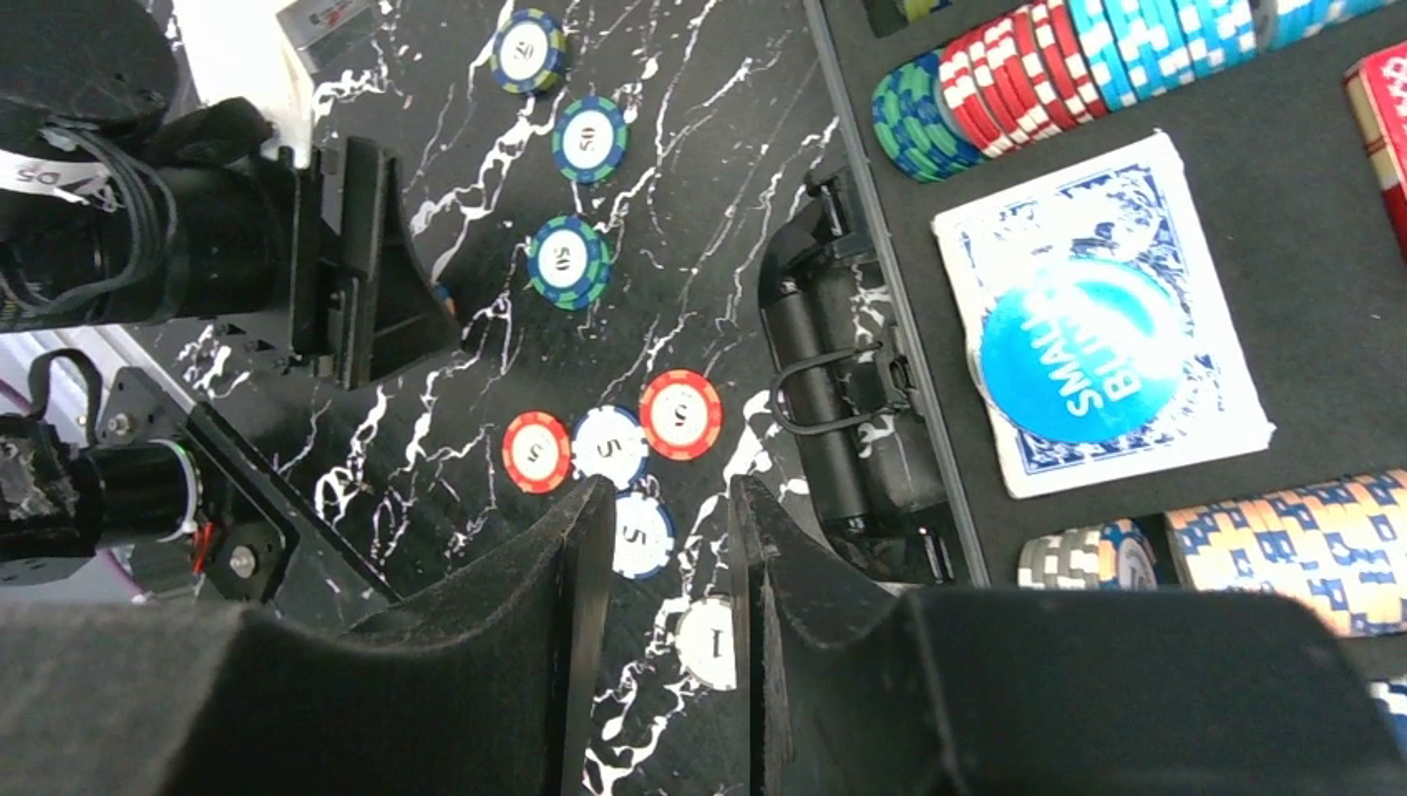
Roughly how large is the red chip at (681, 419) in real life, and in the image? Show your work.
Physical size ≈ 4.0 cm
Opposite edges: (681, 370), (681, 460)
Apparent size = 460 - 370 = 90 px
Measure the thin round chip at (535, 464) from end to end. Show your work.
Physical size ≈ 4.0 cm
Opposite edges: (535, 412), (535, 493)
Apparent size = 493 - 412 = 81 px
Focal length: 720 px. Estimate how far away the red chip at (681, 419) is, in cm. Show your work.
Distance = focal length · physical size / apparent size = 720 · 4.0 / 90 = 32.0 cm
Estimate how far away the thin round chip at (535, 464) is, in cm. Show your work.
Distance = focal length · physical size / apparent size = 720 · 4.0 / 81 = 35.6 cm
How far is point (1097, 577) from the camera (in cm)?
19.9
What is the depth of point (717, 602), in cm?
31.1
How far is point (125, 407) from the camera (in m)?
0.488
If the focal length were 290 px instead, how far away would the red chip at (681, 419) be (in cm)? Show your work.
Distance = focal length · physical size / apparent size = 290 · 4.0 / 90 = 12.9 cm
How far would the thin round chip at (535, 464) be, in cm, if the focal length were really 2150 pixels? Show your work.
Distance = focal length · physical size / apparent size = 2150 · 4.0 / 81 = 106.2 cm
